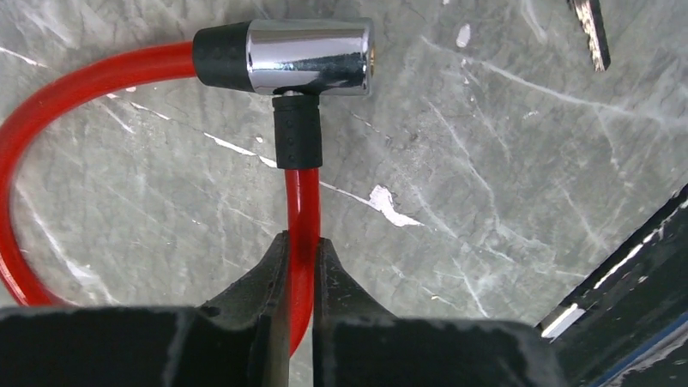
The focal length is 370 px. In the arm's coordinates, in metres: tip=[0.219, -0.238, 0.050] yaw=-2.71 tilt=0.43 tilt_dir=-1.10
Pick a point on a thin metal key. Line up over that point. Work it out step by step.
Thin metal key: pixel (593, 26)
Spot straight below the gripper: (313, 199)
Gap right in the picture ≈ 0.110 m
Gap up in the picture ≈ 0.080 m
Picture right, in the arm's axes = (cos(yaw), sin(yaw)) = (cos(-2.71), sin(-2.71)) = (-0.908, -0.418)
Picture up, in the arm's axes = (-sin(yaw), cos(yaw)) = (0.418, -0.908)
Move = gap right × picture right + gap up × picture up = 0.110 × (-0.908, -0.418) + 0.080 × (0.418, -0.908) = (-0.066, -0.119) m
New position = tip + move = (0.219, -0.238) + (-0.066, -0.119) = (0.153, -0.357) m
Distance to move = √((-0.066)² + (-0.119)²) = 0.136 m
Lined up before the move (within 0.02 m)? 0.136 ≥ 0.02, so no
